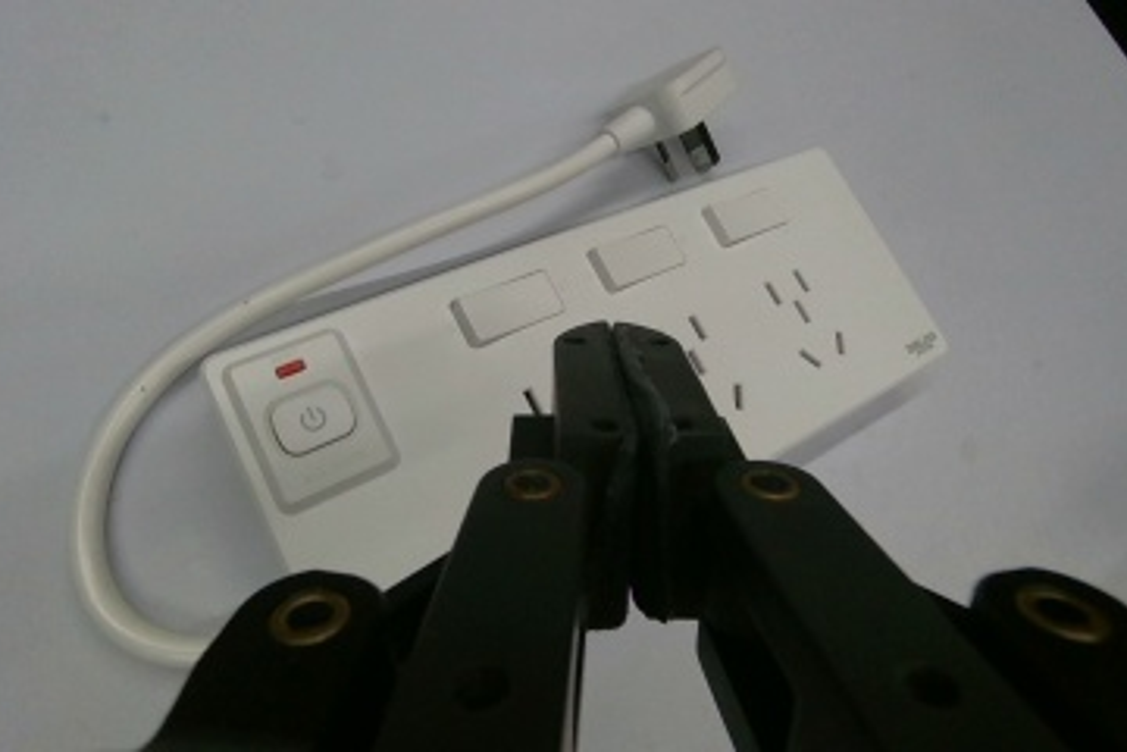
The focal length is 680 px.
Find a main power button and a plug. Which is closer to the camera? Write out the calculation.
Main power button: pixel (311, 415), depth ≈ 16.0 cm
Plug: pixel (668, 108), depth ≈ 21.7 cm
Comparison: 16.0 < 21.7
Closer to the camera: main power button
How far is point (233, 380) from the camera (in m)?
0.158
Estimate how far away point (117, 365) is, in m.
0.176
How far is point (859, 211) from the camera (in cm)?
23.6
